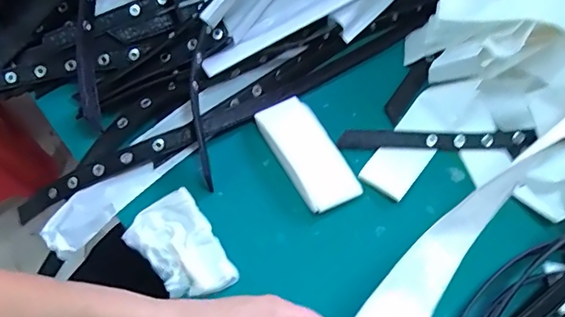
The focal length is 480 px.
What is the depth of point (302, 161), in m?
0.457
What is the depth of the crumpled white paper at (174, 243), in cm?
41.1
